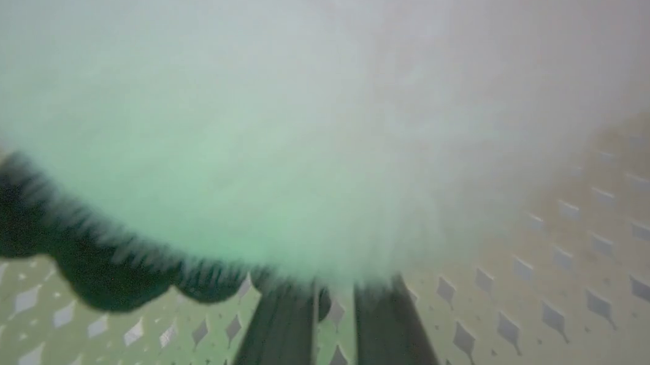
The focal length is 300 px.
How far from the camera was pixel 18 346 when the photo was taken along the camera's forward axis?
0.094m

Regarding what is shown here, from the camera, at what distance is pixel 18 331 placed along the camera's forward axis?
96mm

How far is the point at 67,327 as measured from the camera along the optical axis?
4.10 inches

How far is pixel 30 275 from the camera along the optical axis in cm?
10.7

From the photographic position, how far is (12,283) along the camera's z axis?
102mm
